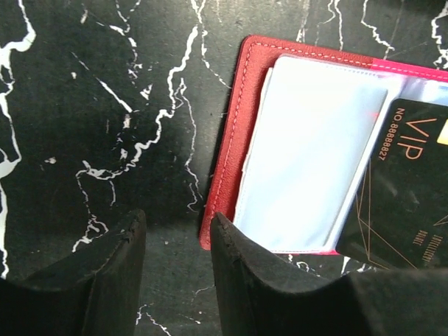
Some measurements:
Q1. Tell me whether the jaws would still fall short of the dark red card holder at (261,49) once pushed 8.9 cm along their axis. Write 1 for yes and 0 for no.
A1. 0

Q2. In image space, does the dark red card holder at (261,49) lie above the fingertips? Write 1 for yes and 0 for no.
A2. 1

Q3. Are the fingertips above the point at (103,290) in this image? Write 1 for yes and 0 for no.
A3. 1

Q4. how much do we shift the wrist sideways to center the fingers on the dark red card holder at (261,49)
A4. right 0.035 m

